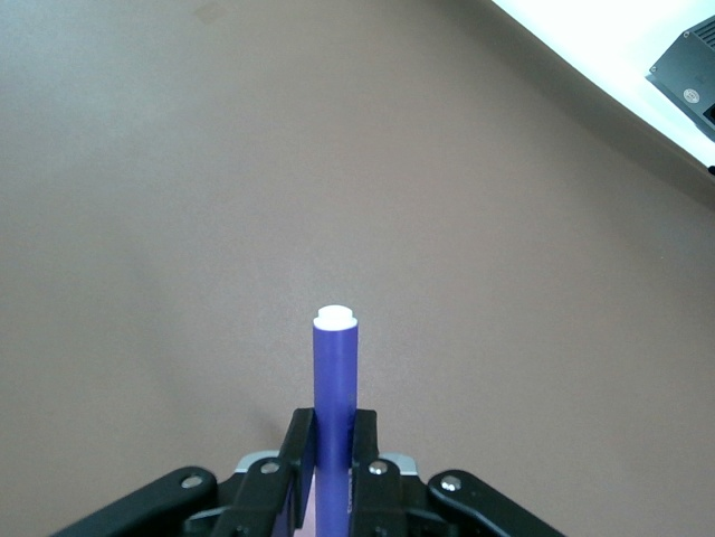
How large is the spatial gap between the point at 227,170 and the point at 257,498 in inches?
12.18

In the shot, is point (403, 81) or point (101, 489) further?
point (403, 81)

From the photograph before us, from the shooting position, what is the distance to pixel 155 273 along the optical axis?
32.2cm

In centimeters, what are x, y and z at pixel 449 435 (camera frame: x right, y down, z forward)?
(6.1, 11.2, 29.9)

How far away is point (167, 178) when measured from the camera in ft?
1.161

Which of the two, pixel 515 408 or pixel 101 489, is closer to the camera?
pixel 101 489

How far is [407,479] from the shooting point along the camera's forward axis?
0.120m

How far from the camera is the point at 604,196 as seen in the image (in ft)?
1.300

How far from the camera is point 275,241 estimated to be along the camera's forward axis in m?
0.343

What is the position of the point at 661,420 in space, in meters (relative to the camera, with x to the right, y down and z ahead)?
(0.224, 0.109, 0.320)

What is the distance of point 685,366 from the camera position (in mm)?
338

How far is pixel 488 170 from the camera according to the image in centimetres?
39.3

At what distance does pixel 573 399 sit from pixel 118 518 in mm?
309

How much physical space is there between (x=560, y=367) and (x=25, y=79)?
508mm

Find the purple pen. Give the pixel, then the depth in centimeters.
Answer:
[334, 415], 14.9 centimeters

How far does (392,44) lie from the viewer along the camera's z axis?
1.455 feet

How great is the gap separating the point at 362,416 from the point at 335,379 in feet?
0.061

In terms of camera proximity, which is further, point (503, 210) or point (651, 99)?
point (651, 99)
